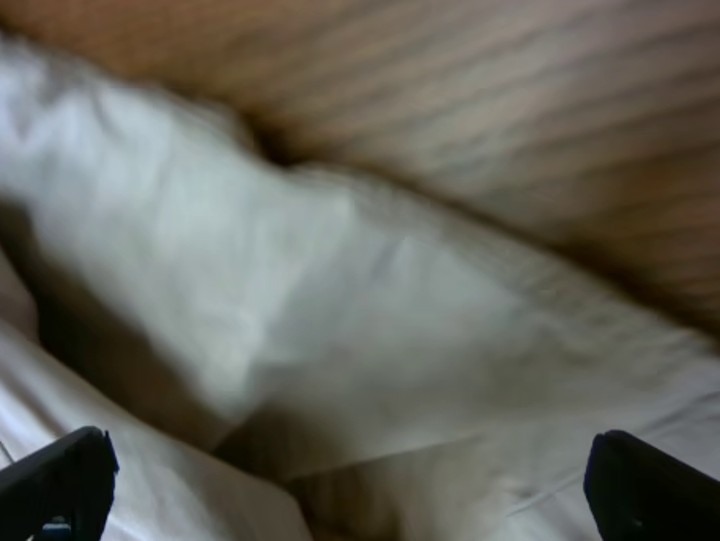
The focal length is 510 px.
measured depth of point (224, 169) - 7.1 inches
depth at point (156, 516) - 6.6 inches
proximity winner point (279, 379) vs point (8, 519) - point (8, 519)
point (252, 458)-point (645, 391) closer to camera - point (645, 391)
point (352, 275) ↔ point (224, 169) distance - 2.3 inches
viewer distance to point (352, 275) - 7.0 inches
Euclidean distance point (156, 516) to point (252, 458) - 2.1 inches
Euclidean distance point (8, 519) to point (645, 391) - 6.3 inches
